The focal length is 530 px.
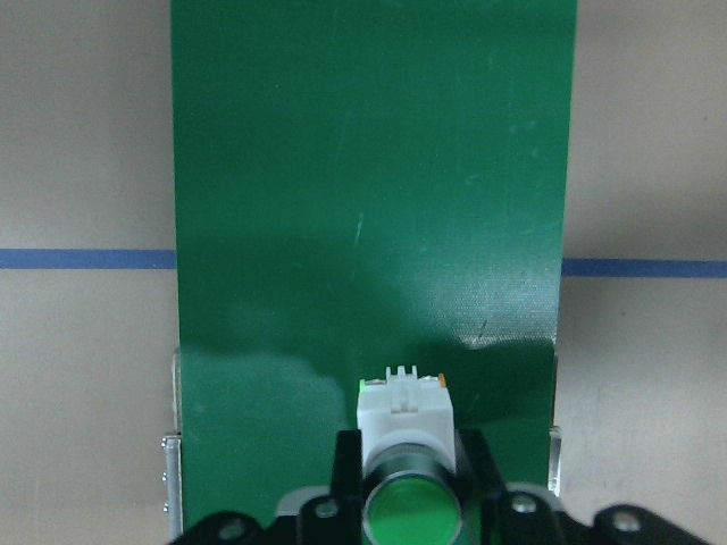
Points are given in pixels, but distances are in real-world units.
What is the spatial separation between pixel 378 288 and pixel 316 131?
64 millimetres

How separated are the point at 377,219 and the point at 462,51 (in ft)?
0.229

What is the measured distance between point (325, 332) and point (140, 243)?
119 mm

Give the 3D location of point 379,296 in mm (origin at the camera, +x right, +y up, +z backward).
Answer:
(4, -11, -205)

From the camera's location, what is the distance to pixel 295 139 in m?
0.196

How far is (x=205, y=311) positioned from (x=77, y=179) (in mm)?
115

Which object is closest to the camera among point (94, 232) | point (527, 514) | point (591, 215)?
point (527, 514)

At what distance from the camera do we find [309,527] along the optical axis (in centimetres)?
10.7

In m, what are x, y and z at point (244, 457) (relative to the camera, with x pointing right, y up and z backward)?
(-0.050, -0.075, -0.209)

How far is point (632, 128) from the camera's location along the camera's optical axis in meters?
0.277

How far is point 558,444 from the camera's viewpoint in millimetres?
218

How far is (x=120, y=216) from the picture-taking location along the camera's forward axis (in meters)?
0.260

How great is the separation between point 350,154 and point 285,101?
0.031 m

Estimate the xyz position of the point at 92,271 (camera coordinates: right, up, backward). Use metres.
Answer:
(-0.139, -0.001, -0.262)

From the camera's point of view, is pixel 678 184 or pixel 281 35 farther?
pixel 678 184

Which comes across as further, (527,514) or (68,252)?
(68,252)

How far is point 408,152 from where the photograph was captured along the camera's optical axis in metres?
0.199

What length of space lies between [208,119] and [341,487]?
0.449 ft

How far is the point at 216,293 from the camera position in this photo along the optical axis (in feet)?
0.656

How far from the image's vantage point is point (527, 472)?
0.216 meters

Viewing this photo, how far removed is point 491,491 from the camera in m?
0.121

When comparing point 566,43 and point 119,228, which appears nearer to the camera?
point 566,43

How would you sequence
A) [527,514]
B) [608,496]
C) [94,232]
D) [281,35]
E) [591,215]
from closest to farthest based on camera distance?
[527,514] < [281,35] < [94,232] < [591,215] < [608,496]
